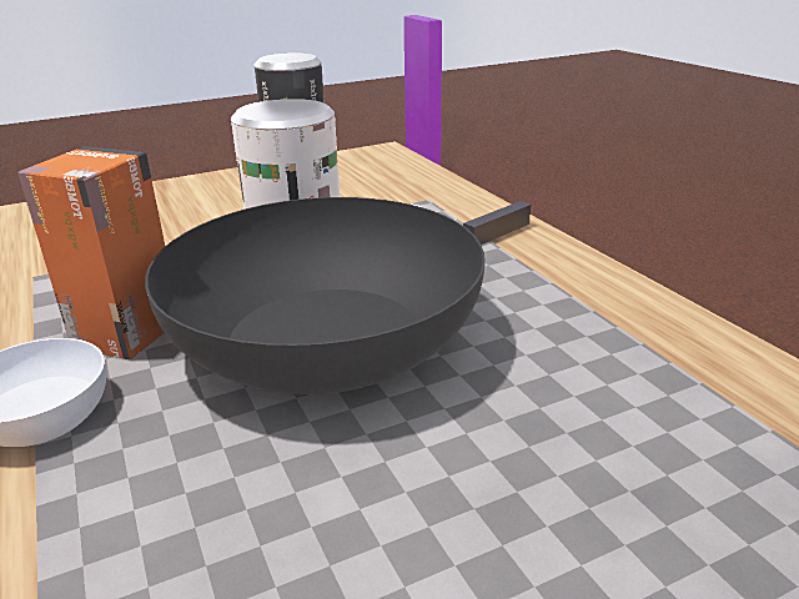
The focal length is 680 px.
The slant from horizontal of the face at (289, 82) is 90 degrees.
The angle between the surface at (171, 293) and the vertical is 26 degrees.
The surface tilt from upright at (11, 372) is 24 degrees.
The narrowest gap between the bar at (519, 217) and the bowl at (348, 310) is 7.6 cm.
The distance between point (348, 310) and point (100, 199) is 16.4 cm.
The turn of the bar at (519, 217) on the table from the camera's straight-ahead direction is 49 degrees.
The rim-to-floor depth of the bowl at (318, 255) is 5.4 cm.
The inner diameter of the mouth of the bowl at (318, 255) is 19.0 cm.
